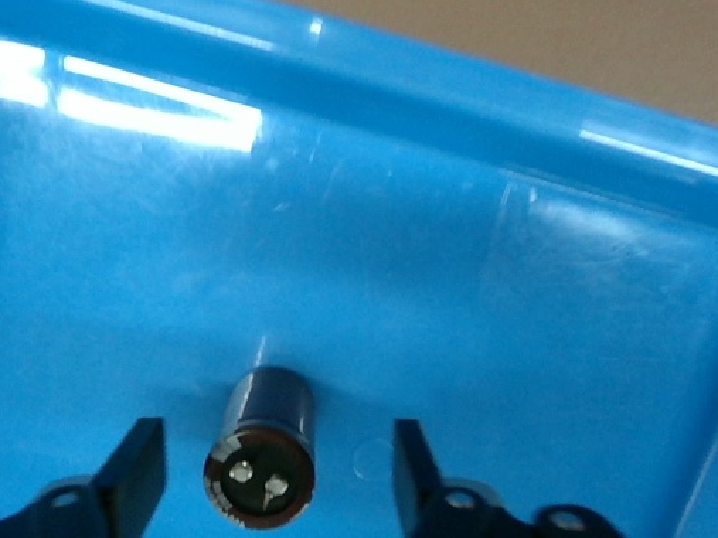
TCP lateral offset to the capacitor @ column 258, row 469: 0.4 centimetres left
